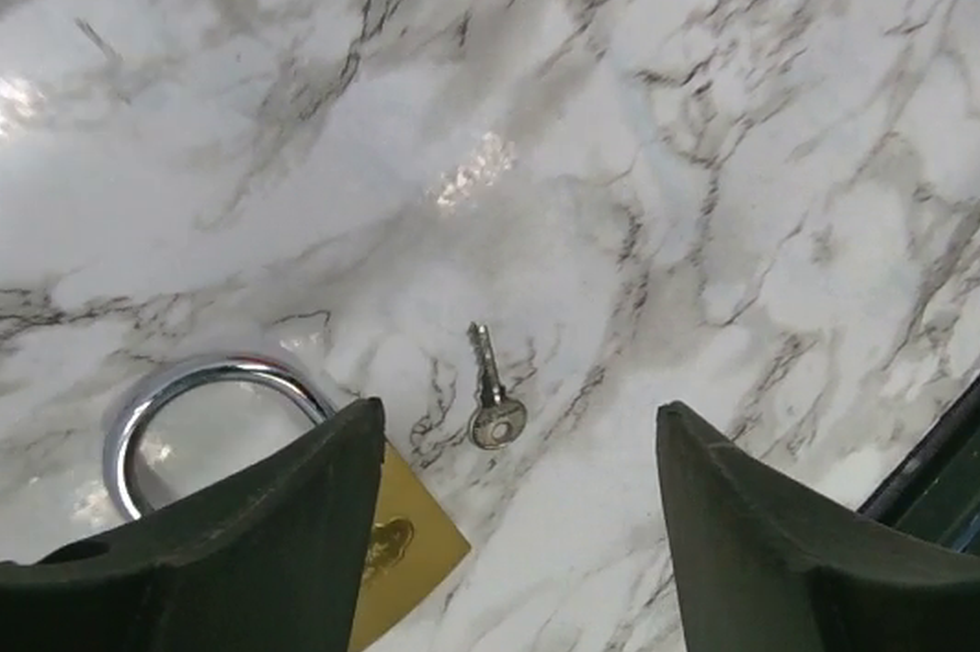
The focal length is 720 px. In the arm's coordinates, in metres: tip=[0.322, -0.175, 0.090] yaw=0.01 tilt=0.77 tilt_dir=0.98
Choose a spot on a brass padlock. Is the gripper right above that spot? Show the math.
Brass padlock: pixel (416, 548)
Where the gripper would land: (410, 337)
Error right in the picture ≈ -0.006 m
Error up in the picture ≈ -0.061 m
Picture right, in the arm's axes = (cos(yaw), sin(yaw)) = (cos(0.01), sin(0.01)) = (1.000, 0.010)
Picture up, in the arm's axes = (-sin(yaw), cos(yaw)) = (-0.010, 1.000)
Move = error right × picture right + error up × picture up = -0.006 × (1.000, 0.010) + (-0.061) × (-0.010, 1.000) = (-0.005, -0.061) m
Target = tip + move = (0.322, -0.175) + (-0.005, -0.061) = (0.317, -0.236) m
Distance to move = √((-0.005)² + (-0.061)²) = 0.061 m
Lined up (within 0.02 m)? 0.061 ≥ 0.02, so no
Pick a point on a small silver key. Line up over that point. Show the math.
Small silver key: pixel (501, 417)
Where the gripper would land: (410, 337)
Error right in the picture ≈ 0.030 m
Error up in the picture ≈ -0.031 m
Picture right, in the arm's axes = (cos(yaw), sin(yaw)) = (cos(0.01), sin(0.01)) = (1.000, 0.010)
Picture up, in the arm's axes = (-sin(yaw), cos(yaw)) = (-0.010, 1.000)
Move = error right × picture right + error up × picture up = 0.030 × (1.000, 0.010) + (-0.031) × (-0.010, 1.000) = (0.030, -0.031) m
Target = tip + move = (0.322, -0.175) + (0.030, -0.031) = (0.352, -0.206) m
Distance to move = √(0.030² + (-0.031)²) = 0.043 m
Lined up before the move (within 0.02 m)? 0.043 ≥ 0.02, so no
